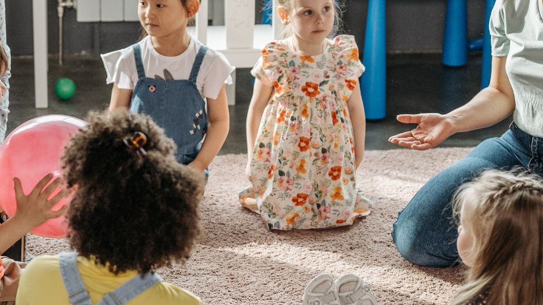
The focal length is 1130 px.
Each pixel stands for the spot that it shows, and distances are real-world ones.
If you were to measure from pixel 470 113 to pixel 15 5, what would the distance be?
99.5 inches

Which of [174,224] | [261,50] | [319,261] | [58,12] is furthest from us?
[58,12]

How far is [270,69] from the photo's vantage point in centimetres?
329

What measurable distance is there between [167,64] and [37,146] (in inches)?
37.0

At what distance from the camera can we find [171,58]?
3.29m

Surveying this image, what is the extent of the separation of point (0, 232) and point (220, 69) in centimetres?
123

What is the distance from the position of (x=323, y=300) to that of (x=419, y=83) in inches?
95.6

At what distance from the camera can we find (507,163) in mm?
3117

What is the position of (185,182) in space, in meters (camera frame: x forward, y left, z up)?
(1.85, 0.14, -0.05)

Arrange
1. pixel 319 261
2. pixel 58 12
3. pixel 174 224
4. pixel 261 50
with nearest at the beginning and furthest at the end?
pixel 174 224
pixel 319 261
pixel 261 50
pixel 58 12

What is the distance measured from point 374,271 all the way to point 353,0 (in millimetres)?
2329

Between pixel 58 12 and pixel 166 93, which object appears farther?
pixel 58 12

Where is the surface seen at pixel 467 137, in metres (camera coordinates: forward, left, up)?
(4.21, -0.72, 0.05)

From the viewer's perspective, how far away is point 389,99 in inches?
182

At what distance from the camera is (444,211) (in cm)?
301

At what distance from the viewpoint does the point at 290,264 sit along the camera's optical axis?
10.1 ft

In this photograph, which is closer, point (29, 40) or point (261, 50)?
point (261, 50)

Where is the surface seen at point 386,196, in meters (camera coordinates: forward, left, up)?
(3.60, -0.36, -0.14)

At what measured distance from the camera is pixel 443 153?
4.01 meters

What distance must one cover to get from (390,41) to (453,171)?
217 cm

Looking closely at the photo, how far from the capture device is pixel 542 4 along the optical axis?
121 inches

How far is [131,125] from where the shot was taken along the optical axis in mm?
1855

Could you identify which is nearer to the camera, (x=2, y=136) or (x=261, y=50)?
(x=2, y=136)
